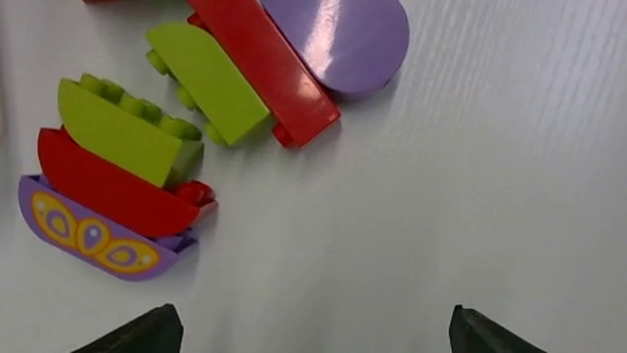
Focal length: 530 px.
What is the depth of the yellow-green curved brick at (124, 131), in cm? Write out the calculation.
Actual size ≈ 2.5 cm
Endpoints: (109, 160), (141, 99)
Apparent size = √((141 - 109)² + (160 - 99)²) = 69 px
Distance from the camera = focal length × actual size / apparent size = 530 × 2.5 / 69 = 19.2 cm
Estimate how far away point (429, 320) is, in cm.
23.1
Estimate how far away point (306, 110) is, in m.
0.184
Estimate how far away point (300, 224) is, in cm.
22.3
